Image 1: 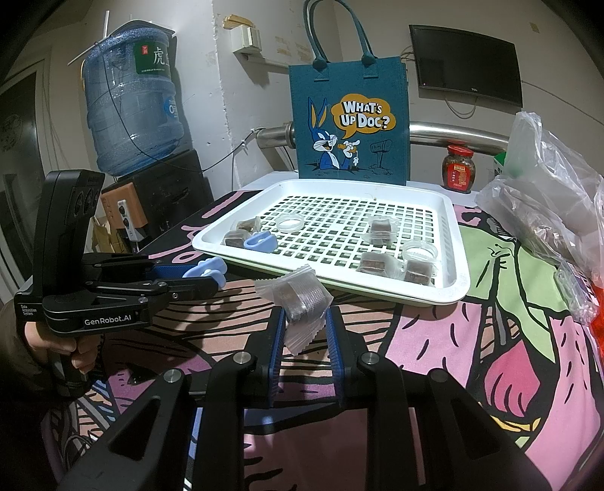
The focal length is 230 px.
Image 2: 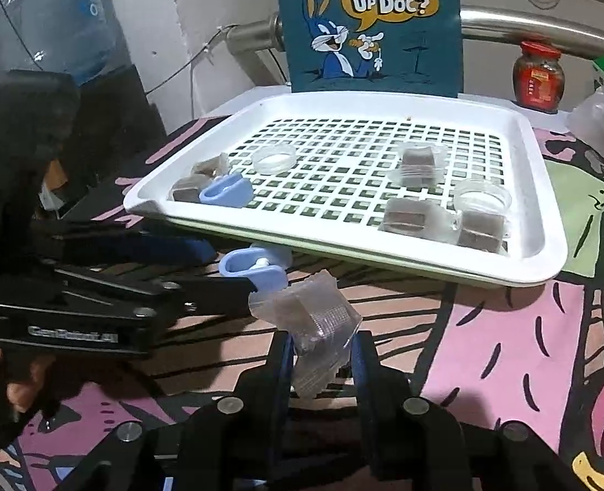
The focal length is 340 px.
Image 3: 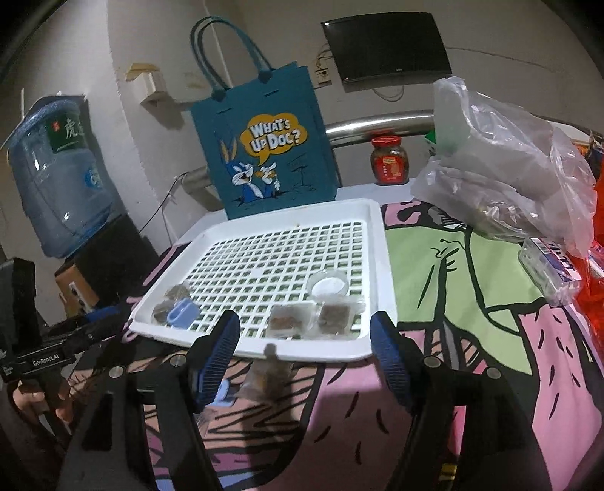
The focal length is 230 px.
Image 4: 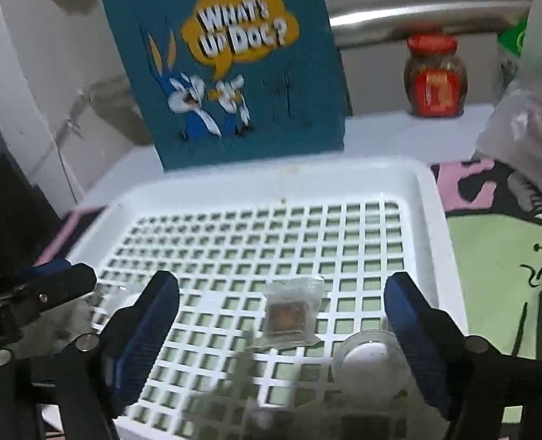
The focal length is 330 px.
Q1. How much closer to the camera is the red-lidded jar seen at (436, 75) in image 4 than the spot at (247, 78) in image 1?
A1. 19.0 cm

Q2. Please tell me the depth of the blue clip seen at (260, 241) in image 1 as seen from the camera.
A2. Around 26.4 cm

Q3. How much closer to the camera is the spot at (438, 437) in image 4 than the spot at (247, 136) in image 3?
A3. 31.9 cm

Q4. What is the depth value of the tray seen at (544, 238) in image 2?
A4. Around 14.2 cm

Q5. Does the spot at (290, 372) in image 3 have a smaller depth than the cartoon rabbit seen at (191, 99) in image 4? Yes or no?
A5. Yes

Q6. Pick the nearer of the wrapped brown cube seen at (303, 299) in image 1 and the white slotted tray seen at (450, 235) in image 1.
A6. The wrapped brown cube

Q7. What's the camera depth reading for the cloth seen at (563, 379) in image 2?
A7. Around 11.5 cm

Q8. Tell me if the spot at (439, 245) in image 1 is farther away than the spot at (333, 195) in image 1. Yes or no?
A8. No

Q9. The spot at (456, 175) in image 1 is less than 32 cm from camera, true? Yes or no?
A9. No

